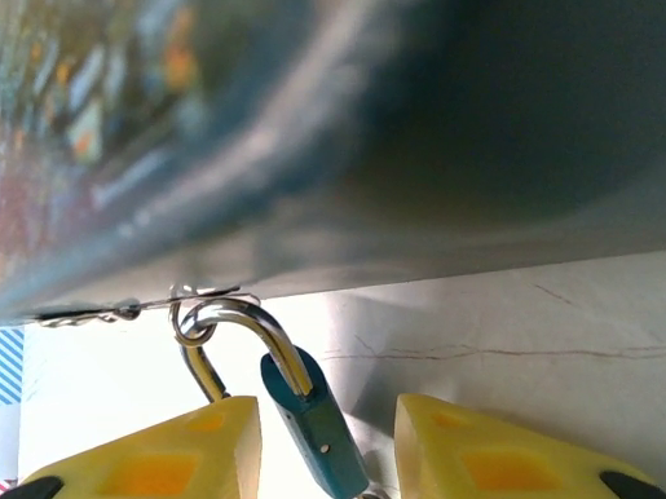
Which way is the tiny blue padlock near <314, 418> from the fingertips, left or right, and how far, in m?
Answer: left 0.002 m
